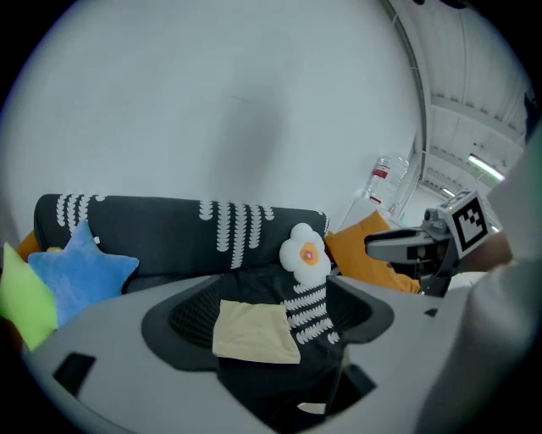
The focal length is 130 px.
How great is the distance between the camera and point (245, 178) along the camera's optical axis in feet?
1.57

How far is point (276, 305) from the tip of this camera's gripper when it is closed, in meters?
0.39

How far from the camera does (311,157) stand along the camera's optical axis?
1.868ft

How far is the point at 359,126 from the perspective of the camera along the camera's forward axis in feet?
1.98

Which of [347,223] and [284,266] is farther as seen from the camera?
[347,223]

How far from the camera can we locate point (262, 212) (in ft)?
1.80

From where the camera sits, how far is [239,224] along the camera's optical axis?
1.611ft

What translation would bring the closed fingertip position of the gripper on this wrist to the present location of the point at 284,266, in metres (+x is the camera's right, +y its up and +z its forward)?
(0.046, -0.196, 0.491)

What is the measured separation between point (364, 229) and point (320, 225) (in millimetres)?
264

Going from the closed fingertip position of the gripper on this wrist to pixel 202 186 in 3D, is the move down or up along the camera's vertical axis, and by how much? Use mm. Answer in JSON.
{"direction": "up", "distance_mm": 159}

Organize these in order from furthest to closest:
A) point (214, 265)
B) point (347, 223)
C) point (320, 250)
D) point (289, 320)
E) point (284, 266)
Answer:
point (347, 223), point (320, 250), point (284, 266), point (214, 265), point (289, 320)

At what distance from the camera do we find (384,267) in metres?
0.46

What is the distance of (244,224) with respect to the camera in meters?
0.50

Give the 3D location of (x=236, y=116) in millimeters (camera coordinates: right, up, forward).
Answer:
(-119, 324, 347)

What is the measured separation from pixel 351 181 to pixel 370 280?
2.211 feet

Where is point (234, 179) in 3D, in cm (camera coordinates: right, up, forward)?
(-14.6, 13.7, 45.8)

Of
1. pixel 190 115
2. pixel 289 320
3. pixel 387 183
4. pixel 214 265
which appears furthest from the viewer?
pixel 387 183

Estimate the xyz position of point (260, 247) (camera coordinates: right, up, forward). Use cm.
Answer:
(-5.8, -14.2, 56.6)

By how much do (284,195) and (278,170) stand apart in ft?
0.42

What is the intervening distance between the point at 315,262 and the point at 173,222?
2.143 ft

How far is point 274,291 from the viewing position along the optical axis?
493mm

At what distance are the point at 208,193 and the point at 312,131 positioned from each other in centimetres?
50.8

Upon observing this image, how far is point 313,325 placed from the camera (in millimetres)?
380

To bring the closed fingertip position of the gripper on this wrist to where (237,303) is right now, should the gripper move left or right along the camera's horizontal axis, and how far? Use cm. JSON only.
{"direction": "left", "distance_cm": 13.0}

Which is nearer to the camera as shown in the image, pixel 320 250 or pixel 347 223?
pixel 320 250

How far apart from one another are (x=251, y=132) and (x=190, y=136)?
0.20 meters

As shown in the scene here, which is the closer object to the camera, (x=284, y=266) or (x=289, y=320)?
(x=289, y=320)
